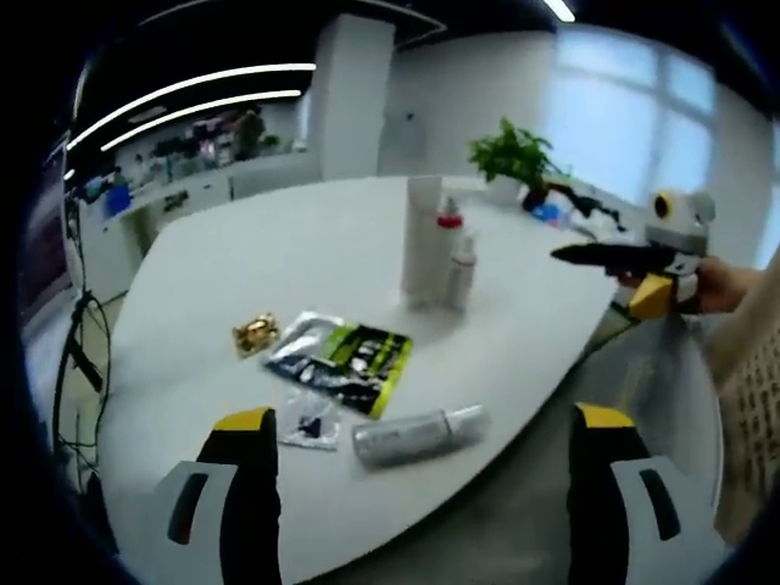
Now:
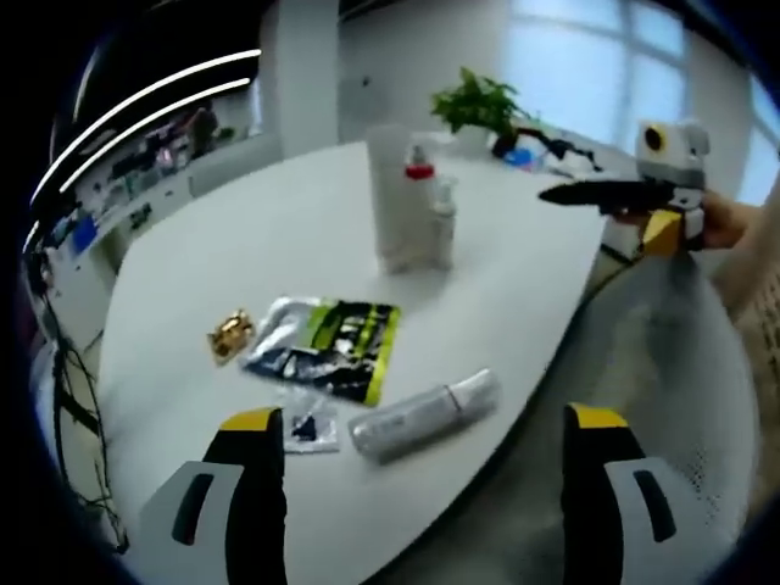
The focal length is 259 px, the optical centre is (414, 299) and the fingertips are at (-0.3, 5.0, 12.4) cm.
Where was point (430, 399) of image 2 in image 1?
[426, 421]
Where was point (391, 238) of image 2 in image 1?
[415, 277]
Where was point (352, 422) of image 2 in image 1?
[355, 429]
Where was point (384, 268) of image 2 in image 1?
[405, 303]
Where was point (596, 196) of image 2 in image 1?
[603, 258]
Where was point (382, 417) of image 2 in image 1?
[382, 429]
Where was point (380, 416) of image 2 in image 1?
[381, 428]
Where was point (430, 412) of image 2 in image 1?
[425, 432]
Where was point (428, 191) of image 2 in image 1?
[453, 240]
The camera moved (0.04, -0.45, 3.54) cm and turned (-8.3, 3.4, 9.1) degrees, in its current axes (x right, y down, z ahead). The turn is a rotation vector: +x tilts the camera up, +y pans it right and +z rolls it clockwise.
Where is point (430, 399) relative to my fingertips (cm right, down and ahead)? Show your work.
In image 1: (426, 421)
Lens distortion: too large to triangulate
Depth ≈ 18.5 cm
Right of the camera ≈ 1.2 cm
Down from the camera ≈ 7.5 cm
From the fingertips = (right, down, depth) - fingertips = (1.2, 7.5, 18.5) - (-0.3, 5.0, 12.4) = (1.5, 2.5, 6.1) cm
Between the fingers? no
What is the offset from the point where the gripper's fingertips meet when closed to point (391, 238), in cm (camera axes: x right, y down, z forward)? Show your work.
In image 1: (415, 277)
Lens distortion: small
Without the rotation = (415, 277) rotated by (8.3, -3.4, -9.1) degrees = (393, 240)
Disparity in x = 393 - 391 = 2 px, too small to triangulate
Depth ≈ 30.0 cm
Right of the camera ≈ -2.7 cm
Down from the camera ≈ -7.3 cm
From the fingertips = (right, down, depth) - fingertips = (-2.7, -7.3, 30.0) - (-0.3, 5.0, 12.4) = (-2.4, -12.3, 17.6) cm
Between the fingers? no
